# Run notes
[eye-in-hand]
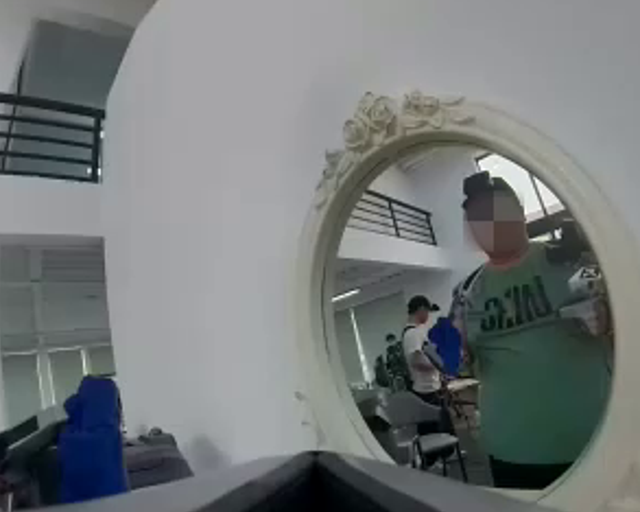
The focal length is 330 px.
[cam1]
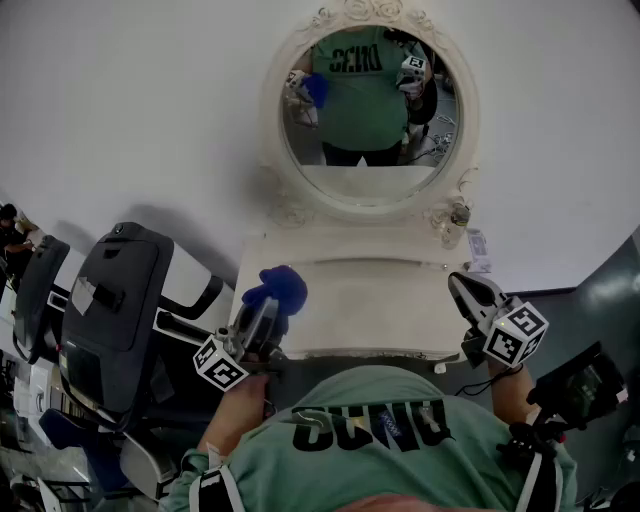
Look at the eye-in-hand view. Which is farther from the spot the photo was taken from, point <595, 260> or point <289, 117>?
Point <289, 117> is the more distant one.

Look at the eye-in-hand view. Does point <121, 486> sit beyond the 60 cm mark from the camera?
No

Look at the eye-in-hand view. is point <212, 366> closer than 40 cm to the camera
No

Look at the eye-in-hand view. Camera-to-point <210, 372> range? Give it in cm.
Its depth is about 90.9 cm.

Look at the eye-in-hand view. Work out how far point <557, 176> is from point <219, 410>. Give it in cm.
I'd say 95.8 cm.

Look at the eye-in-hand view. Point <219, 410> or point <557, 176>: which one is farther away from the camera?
Point <219, 410> is the more distant one.

